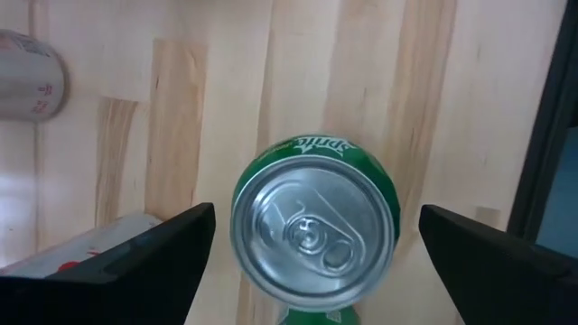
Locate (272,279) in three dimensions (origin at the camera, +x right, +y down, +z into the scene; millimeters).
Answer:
(-7, 39, 100)

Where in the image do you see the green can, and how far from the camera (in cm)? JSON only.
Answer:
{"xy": [315, 221], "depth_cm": 9.5}

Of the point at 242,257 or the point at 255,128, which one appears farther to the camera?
the point at 255,128

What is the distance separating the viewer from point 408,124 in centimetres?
20.4

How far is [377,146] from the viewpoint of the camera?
0.684ft

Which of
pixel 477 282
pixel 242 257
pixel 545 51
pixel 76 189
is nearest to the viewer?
pixel 477 282

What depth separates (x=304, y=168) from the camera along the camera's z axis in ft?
0.311

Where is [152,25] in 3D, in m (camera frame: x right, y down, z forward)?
(-0.103, -0.103, 0.214)

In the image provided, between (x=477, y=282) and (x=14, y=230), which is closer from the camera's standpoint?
(x=477, y=282)

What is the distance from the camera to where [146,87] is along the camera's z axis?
8.73 inches

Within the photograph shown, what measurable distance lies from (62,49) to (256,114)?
0.162 meters

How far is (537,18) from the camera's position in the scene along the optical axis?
186 mm

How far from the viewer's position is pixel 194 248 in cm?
8.9

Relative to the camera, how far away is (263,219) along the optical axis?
98 mm

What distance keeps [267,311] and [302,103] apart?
168 millimetres

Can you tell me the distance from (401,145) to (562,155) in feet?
0.350

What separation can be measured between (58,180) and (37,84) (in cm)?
8.1

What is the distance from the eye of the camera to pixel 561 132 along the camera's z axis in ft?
0.637
